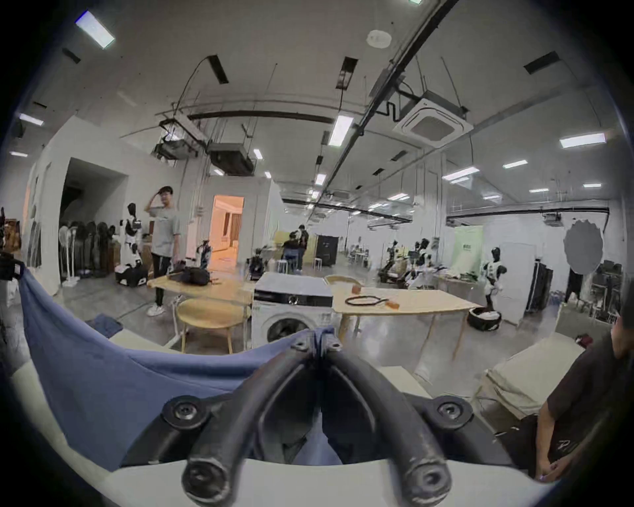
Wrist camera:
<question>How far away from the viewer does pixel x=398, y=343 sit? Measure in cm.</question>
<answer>The z-distance from the camera to pixel x=398, y=343 is 227.1 centimetres.</answer>
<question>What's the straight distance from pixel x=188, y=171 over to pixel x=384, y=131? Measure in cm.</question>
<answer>Pixel x=188, y=171 and pixel x=384, y=131 sit about 668.2 centimetres from each other.</answer>
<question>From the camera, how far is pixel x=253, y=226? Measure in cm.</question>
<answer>Looking through the camera, pixel x=253, y=226 is about 597.8 centimetres away.</answer>
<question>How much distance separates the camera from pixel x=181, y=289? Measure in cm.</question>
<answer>From the viewpoint of this photo, pixel x=181, y=289 is 125.2 centimetres away.</answer>
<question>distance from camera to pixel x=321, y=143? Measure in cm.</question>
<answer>The estimated depth of pixel x=321, y=143 from the camera is 687.3 centimetres.</answer>
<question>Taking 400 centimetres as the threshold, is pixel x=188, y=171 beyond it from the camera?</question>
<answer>yes</answer>
